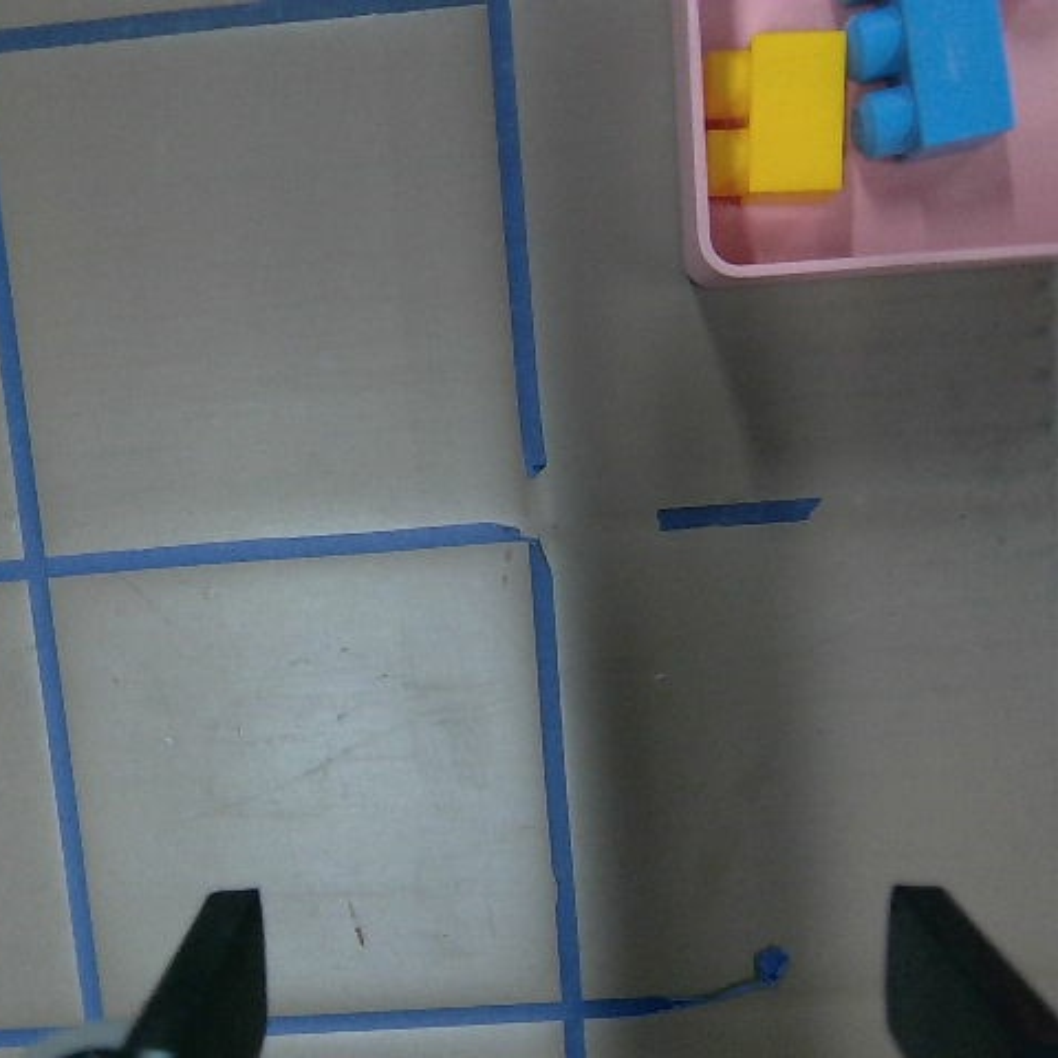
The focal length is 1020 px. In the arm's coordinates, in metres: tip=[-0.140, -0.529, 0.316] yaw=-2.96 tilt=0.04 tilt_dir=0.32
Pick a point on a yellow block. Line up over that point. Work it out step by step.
Yellow block: pixel (803, 113)
Where the gripper would land: (558, 576)
Gap right in the picture ≈ 0.103 m
Gap up in the picture ≈ 0.200 m
Picture right, in the arm's axes = (cos(yaw), sin(yaw)) = (cos(-2.96), sin(-2.96)) = (-0.984, -0.181)
Picture up, in the arm's axes = (-sin(yaw), cos(yaw)) = (0.181, -0.984)
Move = gap right × picture right + gap up × picture up = 0.103 × (-0.984, -0.181) + 0.200 × (0.181, -0.984) = (-0.065, -0.215) m
Goal = tip + move = (-0.140, -0.529) + (-0.065, -0.215) = (-0.205, -0.744) m
Distance to move = √((-0.065)² + (-0.215)²) = 0.225 m
Lined up already (within 0.02 m)? 0.225 ≥ 0.02, so no
